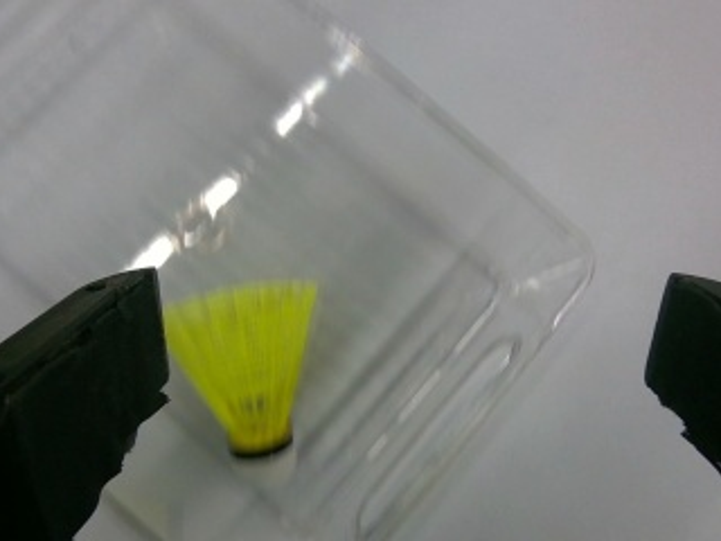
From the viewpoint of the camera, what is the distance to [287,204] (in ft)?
0.761

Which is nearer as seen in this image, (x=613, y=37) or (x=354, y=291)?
(x=354, y=291)

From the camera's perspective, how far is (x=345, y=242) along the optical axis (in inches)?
9.12

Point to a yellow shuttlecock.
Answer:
[246,359]

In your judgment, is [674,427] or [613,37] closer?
[674,427]

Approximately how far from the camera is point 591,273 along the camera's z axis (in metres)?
0.237

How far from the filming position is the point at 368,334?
228mm

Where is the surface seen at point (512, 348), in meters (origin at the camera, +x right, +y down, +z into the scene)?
(0.072, 0.037, 0.231)

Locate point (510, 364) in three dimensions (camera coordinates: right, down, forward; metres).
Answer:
(0.071, 0.044, 0.230)

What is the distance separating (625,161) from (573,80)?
0.049 metres

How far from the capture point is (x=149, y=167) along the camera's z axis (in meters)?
0.230

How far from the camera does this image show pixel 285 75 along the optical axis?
0.239 meters

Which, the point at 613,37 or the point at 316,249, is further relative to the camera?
the point at 613,37

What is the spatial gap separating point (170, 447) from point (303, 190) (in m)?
0.132

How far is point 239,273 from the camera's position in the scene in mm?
228

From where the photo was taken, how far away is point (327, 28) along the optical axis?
24.2cm

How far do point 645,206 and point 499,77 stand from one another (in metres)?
0.097

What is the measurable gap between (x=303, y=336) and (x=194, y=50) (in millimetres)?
148
